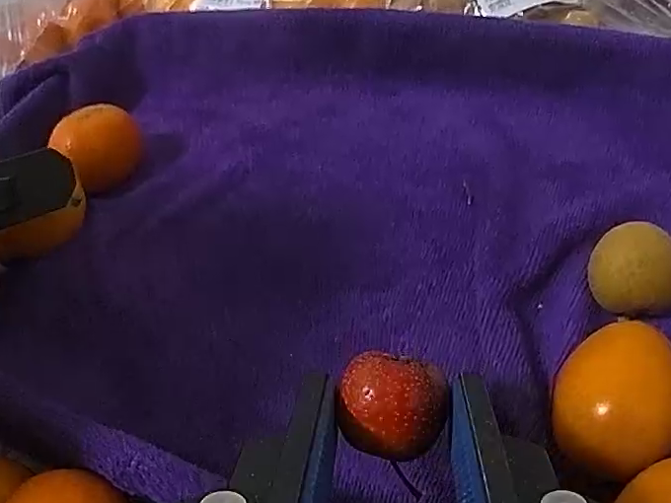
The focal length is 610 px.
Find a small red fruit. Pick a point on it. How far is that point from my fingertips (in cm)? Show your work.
Where the fingertips would meet: pixel (397, 403), depth ≈ 12.9 cm
Small red fruit: pixel (389, 399), depth ≈ 11.0 cm
Forward = object depth - fingertip depth = 11.0 - 12.9 = -1.9 cm
Right of the fingertips ≈ -0.2 cm
Down from the fingertips ≈ -0.6 cm
Distance = sqrt(forward^2 + right^2 + down^2) = sqrt((-1.9)^2 + (-0.2)^2 + (-0.6)^2) = 2.0 cm
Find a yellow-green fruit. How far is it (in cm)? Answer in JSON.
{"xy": [635, 265], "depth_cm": 15.2}
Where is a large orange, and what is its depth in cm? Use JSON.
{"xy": [619, 399], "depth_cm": 11.9}
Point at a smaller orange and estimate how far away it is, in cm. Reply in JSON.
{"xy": [98, 137], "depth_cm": 22.5}
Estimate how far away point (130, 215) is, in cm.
22.4
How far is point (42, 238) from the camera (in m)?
0.21
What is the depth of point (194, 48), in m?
0.28
